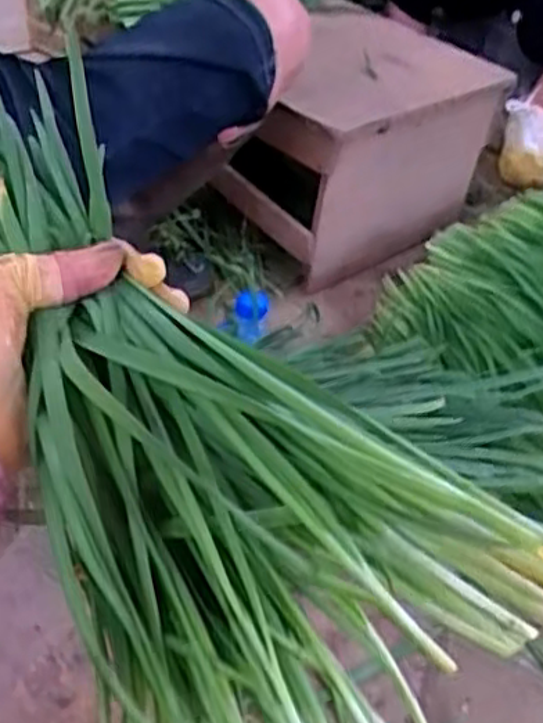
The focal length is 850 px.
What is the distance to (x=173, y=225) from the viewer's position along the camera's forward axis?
3.966ft

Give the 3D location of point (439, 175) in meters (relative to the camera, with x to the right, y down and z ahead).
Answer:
(0.240, -0.267, 1.275)

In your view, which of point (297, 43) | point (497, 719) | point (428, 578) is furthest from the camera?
point (297, 43)

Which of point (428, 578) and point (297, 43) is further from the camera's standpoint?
point (297, 43)

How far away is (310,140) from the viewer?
42.16 inches

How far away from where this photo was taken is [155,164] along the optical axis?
901 mm

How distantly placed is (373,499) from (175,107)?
636 millimetres

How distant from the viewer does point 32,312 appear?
34.8cm

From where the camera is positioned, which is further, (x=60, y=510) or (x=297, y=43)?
(x=297, y=43)

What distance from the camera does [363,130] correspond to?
43.02 inches

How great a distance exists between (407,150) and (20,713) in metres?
0.926

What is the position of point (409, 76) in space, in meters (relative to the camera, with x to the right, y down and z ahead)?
(0.184, -0.385, 1.201)

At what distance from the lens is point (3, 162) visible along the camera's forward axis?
14.75 inches

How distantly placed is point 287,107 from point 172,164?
0.628 feet

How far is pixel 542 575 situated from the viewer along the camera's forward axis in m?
0.857

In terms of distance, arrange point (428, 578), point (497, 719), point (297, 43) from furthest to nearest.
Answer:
point (297, 43), point (497, 719), point (428, 578)

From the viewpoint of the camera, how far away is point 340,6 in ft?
4.595

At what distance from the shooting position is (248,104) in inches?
34.75

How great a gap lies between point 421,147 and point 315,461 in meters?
0.978

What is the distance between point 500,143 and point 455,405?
96.1cm

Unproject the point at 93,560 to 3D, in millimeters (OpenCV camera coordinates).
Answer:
(-67, 74, 310)

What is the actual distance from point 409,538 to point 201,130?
66.7 cm
